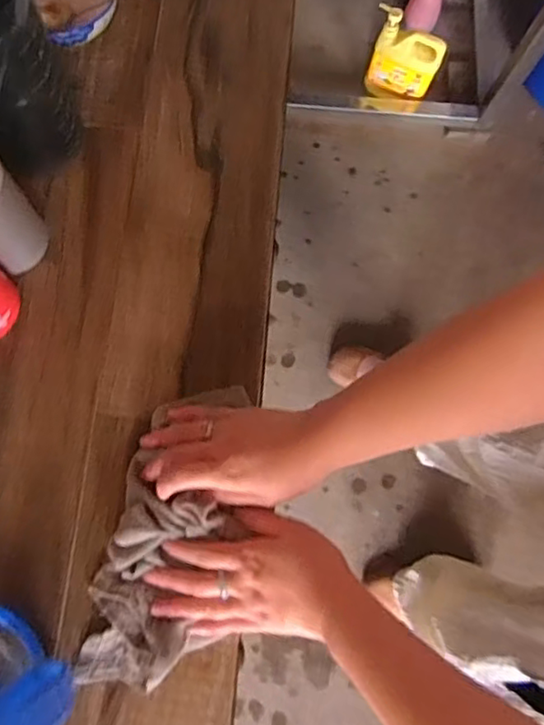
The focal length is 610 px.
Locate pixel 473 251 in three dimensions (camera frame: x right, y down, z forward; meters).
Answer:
(0.455, -0.258, 1.416)

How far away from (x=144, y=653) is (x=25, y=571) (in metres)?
0.125

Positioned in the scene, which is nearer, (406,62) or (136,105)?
(136,105)

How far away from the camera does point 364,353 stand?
129.8 centimetres

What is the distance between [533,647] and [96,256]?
566 mm

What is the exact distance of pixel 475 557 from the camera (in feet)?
4.154

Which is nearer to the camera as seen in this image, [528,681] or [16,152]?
[16,152]

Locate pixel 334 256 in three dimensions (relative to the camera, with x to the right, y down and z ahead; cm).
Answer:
(13.9, -24.7, 139.2)

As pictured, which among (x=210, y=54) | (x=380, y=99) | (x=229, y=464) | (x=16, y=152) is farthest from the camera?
(x=380, y=99)

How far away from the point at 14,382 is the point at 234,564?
26.9 cm

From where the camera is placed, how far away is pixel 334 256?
139.2cm

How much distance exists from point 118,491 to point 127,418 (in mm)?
64

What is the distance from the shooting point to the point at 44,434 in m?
0.568

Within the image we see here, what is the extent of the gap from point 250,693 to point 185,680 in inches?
30.66

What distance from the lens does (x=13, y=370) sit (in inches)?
22.88

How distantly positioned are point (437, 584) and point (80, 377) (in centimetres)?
85.9

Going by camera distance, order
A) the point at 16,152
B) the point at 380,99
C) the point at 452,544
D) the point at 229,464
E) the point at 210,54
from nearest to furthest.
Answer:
the point at 229,464
the point at 16,152
the point at 210,54
the point at 452,544
the point at 380,99

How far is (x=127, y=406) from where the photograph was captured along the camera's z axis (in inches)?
22.36

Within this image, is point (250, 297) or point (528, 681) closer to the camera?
point (250, 297)

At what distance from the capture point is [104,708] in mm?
522

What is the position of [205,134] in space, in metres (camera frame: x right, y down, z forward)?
(-0.072, -0.247, 0.631)

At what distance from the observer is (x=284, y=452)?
49.9cm

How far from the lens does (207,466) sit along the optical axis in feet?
1.662
